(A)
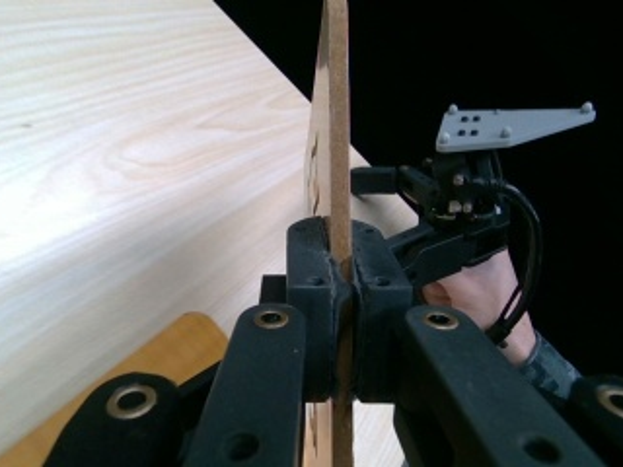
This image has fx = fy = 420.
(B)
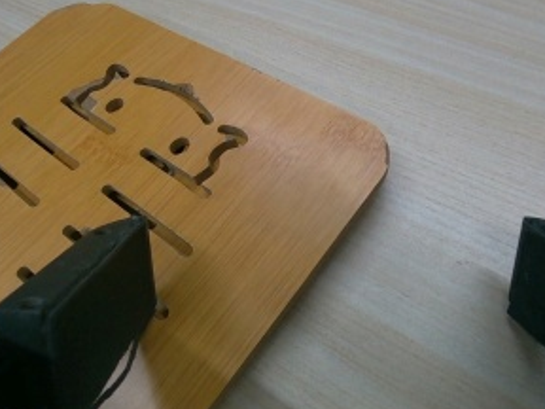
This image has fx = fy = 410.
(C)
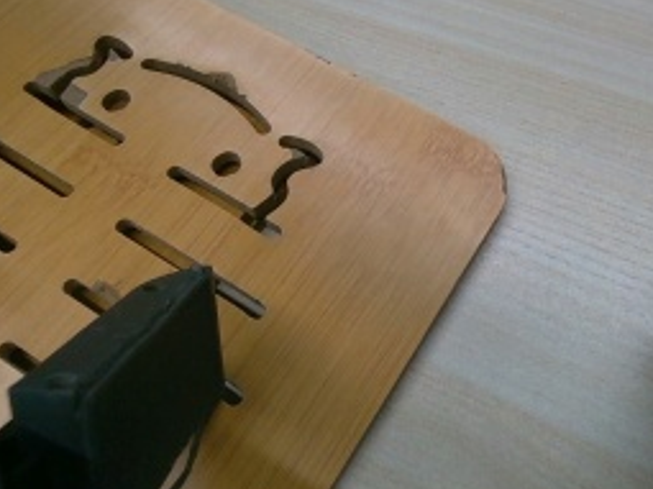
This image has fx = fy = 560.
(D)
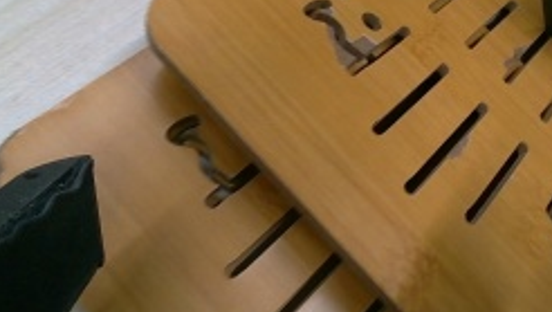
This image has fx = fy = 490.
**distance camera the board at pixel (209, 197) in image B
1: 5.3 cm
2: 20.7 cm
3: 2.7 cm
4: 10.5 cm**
4

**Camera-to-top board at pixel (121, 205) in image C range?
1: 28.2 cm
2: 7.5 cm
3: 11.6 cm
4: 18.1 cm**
3

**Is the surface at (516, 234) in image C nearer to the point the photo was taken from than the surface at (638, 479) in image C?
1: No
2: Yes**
1

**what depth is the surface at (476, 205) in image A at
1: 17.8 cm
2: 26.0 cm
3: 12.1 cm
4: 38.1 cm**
2

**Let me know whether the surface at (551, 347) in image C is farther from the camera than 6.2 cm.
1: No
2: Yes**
2

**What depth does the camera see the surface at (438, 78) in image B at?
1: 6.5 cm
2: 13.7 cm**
2

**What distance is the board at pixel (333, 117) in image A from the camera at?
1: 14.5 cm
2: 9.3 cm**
2

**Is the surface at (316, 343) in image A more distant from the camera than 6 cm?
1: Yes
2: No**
1

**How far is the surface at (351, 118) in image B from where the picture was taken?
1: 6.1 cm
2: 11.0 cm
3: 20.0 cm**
2

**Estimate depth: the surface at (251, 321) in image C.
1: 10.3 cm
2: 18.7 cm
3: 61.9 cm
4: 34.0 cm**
1

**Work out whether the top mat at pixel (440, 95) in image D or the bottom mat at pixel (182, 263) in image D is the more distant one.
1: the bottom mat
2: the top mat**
2

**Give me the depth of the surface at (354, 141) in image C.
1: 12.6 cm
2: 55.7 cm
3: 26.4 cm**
1

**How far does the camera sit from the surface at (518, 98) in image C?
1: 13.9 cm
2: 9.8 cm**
1

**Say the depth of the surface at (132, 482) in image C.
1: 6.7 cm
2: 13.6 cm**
1

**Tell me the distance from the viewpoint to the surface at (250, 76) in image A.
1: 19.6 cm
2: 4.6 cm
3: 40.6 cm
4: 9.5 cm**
3

